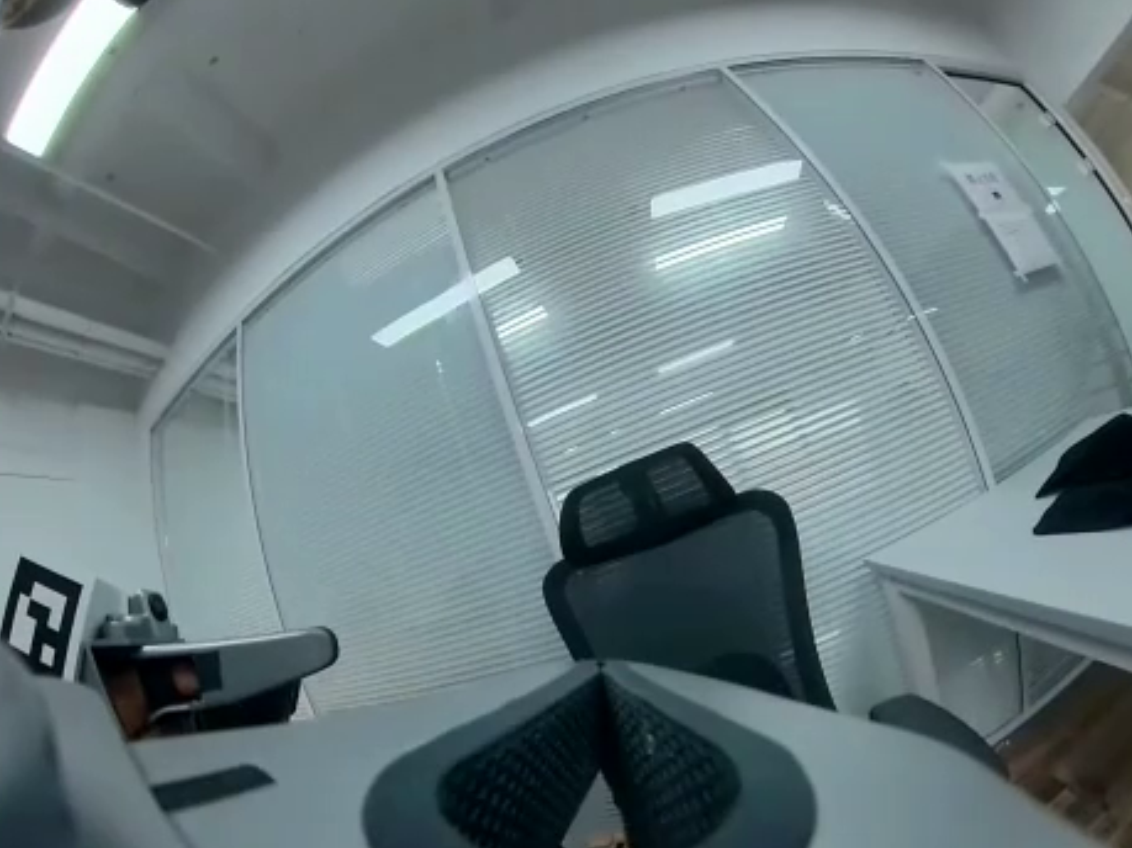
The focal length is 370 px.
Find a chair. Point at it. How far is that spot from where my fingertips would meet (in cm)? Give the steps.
Where the fingertips would meet: at (576, 650), depth ≈ 10.7 cm
Chair: at (691, 578), depth ≈ 69.2 cm
Forward = object depth - fingertip depth = 69.2 - 10.7 = 58.5 cm
Right of the fingertips ≈ 18.5 cm
Down from the fingertips ≈ 14.4 cm
Distance = sqrt(forward^2 + right^2 + down^2) = sqrt(58.5^2 + 18.5^2 + 14.4^2) = 63.0 cm
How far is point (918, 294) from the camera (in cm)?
75.8
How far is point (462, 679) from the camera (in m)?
0.91
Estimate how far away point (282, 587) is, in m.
1.05
